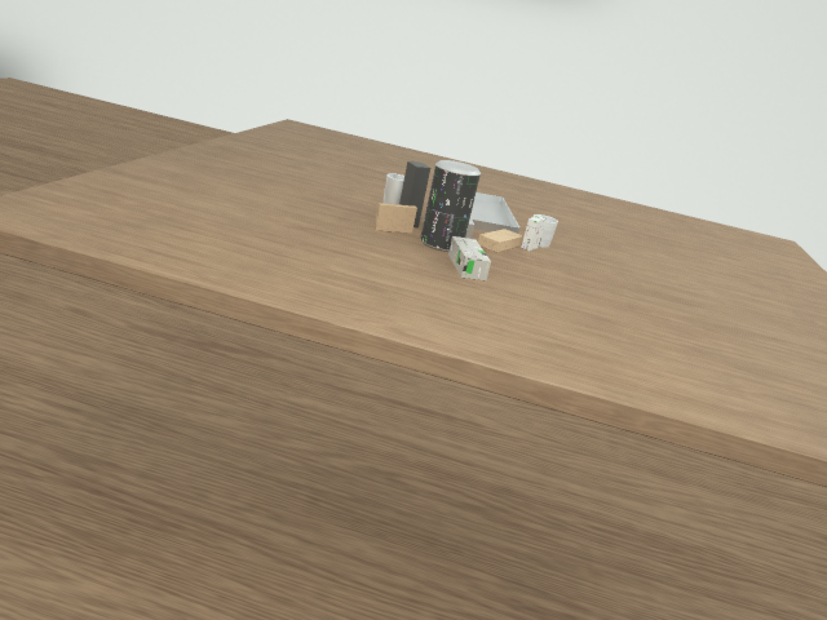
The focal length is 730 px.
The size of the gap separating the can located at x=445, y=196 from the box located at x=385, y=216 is 0.021 metres.
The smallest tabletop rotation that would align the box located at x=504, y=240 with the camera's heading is 33°.
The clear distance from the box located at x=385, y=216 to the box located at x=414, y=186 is 0.021 metres.
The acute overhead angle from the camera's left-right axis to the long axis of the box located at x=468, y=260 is 81°.
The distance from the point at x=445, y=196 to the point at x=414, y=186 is 0.099 metres.
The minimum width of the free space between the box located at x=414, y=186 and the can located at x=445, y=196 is 0.044 metres.
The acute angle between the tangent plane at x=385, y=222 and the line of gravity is 0°.
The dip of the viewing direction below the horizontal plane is 22°.
